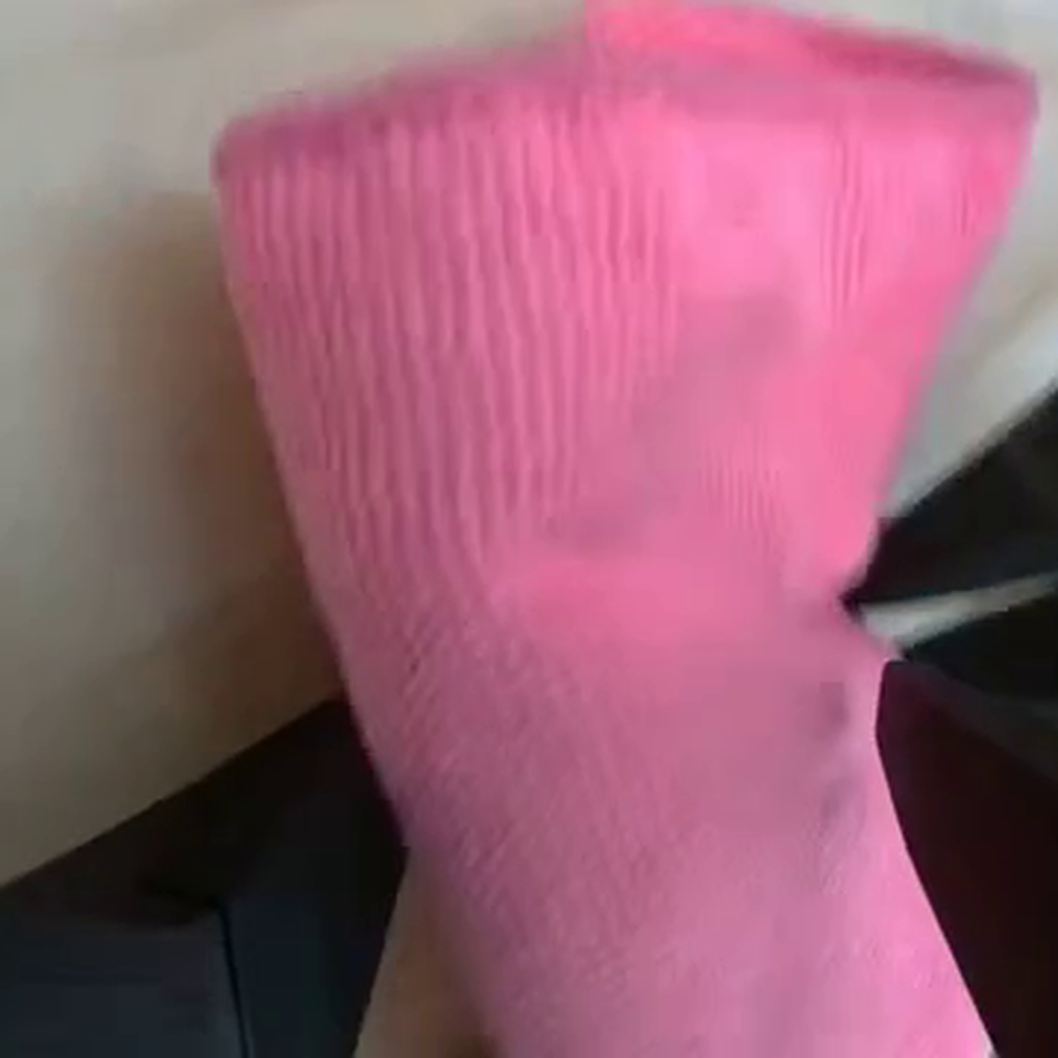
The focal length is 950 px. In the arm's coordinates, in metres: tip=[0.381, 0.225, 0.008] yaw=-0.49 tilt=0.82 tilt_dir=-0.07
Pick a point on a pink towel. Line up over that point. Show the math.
Pink towel: at (615, 530)
Where the gripper would land: (670, 697)
Error right in the image ≈ -0.020 m
Error up in the image ≈ 0.021 m
Image right, in the arm's axes = (cos(yaw), sin(yaw)) = (cos(-0.49), sin(-0.49)) = (0.882, -0.471)
Image up, in the arm's axes = (-sin(yaw), cos(yaw)) = (0.471, 0.882)
Move = error right · image right + error up · image up = -0.020 · (0.882, -0.471) + 0.021 · (0.471, 0.882) = (-0.008, 0.028) m
New position = tip + move = (0.381, 0.225) + (-0.008, 0.028) = (0.373, 0.253) m
Length of the move = √((-0.008)² + 0.028²) = 0.029 m
Lined up already (within 0.02 m)? 0.029 ≥ 0.02, so no
